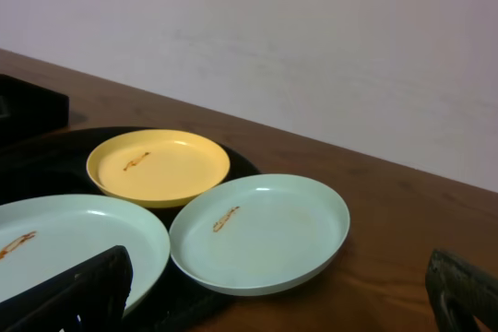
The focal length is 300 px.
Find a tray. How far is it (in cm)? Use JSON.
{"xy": [34, 170], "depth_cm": 37.8}
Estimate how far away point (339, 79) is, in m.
0.569
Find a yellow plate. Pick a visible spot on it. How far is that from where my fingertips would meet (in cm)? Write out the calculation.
Where the fingertips would meet: at (274, 274), depth ≈ 9.5 cm
Yellow plate: at (153, 166), depth ≈ 42.6 cm
Forward = object depth − fingertip depth = 42.6 − 9.5 = 33.1 cm
Right of the fingertips ≈ -17.3 cm
Down from the fingertips ≈ -3.2 cm
Straight-line distance = √(forward² + right² + down²) = √(33.1² + (-17.3)² + (-3.2)²) = 37.5 cm
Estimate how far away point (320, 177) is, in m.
0.494
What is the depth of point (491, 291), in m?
0.074
